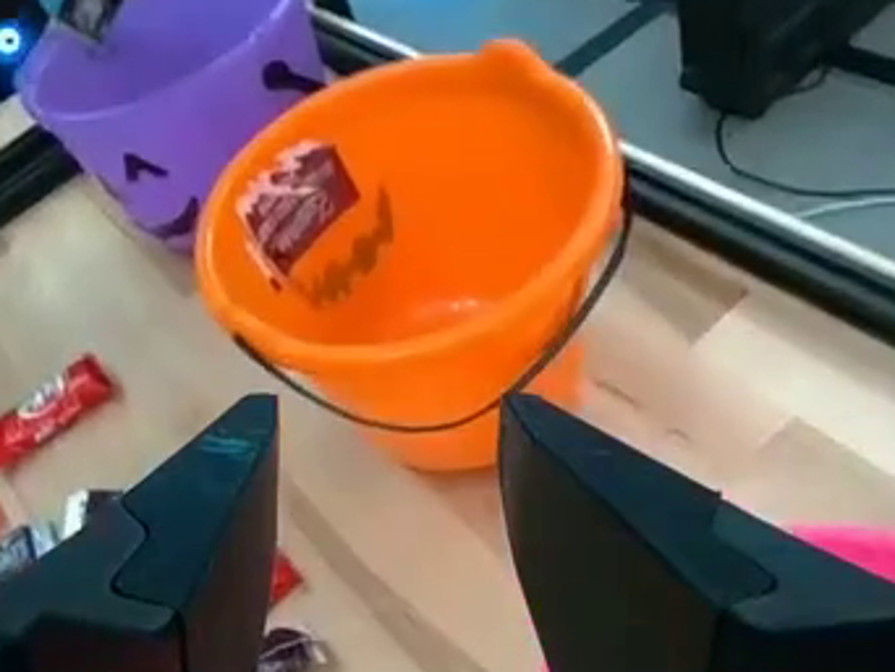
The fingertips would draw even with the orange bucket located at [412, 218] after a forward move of 31.7 cm.
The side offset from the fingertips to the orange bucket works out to 3.0 cm right.
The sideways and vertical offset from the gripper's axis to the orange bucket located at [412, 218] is 3.0 cm right and 5.8 cm down.
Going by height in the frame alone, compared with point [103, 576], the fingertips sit higher.
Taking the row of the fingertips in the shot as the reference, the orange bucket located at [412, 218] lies above it.
